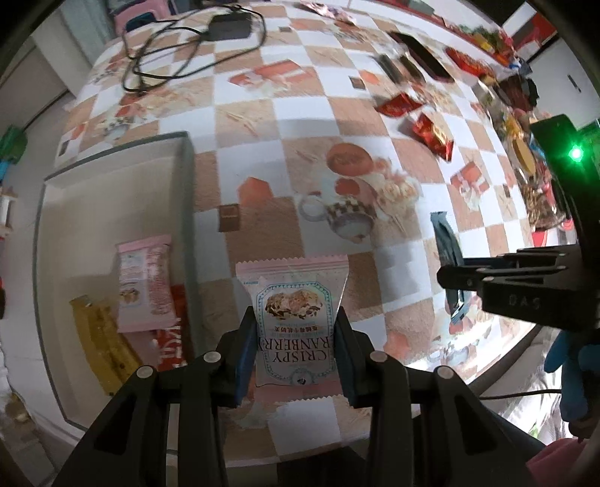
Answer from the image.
Operator: How far back from the lens is the spot at pixel x=341, y=430 (cm)? Leave out the unit.
Robot: 17.7
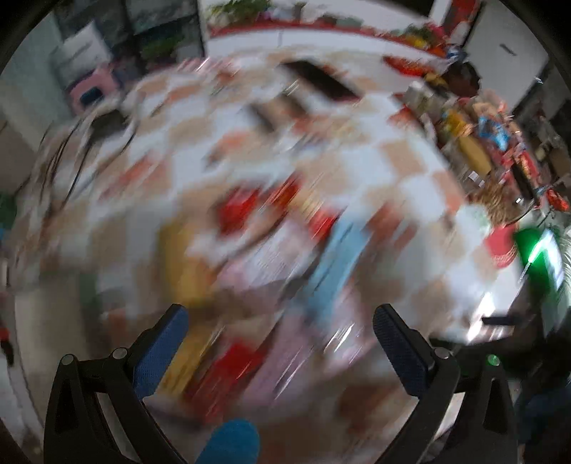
Operator: How far back from the lens is the spot at pixel x=207, y=134 (cm)? Leave out the unit.
Robot: 25.0
